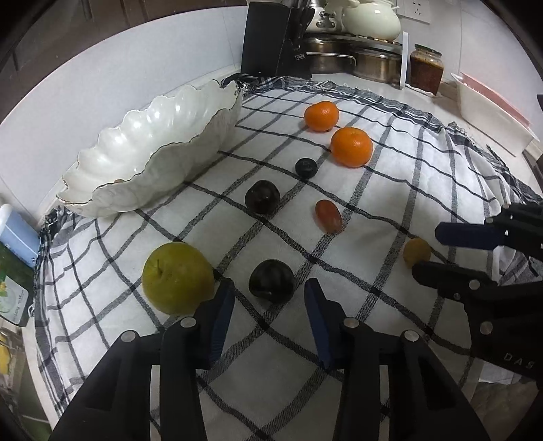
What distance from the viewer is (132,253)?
6.75 inches

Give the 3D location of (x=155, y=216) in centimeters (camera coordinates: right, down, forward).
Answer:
(-11.8, -1.5, 19.5)

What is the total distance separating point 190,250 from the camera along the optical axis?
12.3cm

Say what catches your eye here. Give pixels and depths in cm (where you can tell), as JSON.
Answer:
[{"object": "small dark round fruit", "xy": [306, 168], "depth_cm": 18.8}, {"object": "jar", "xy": [426, 68]}, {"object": "red oblong fruit", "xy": [328, 215], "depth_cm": 15.1}, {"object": "dark plum", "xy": [272, 282], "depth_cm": 11.9}, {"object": "checked cloth", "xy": [390, 204], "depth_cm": 16.3}, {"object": "black knife block", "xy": [275, 37]}]

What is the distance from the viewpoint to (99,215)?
0.547ft

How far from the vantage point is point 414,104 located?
0.306 meters

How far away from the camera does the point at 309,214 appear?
16.9 centimetres

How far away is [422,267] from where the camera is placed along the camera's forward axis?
0.102m

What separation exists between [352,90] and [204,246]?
41.6cm

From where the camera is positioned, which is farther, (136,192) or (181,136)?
(181,136)

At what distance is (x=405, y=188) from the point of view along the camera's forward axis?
0.171 metres

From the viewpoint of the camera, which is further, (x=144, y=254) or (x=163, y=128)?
(x=163, y=128)

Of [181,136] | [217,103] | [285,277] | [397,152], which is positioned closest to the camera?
[285,277]

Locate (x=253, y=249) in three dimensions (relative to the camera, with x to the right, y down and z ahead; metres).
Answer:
(-0.012, 0.014, 0.157)

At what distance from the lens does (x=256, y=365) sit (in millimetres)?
107

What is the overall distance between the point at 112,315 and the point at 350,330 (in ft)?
0.611

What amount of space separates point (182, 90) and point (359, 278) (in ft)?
1.272

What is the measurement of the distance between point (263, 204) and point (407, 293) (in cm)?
12.9
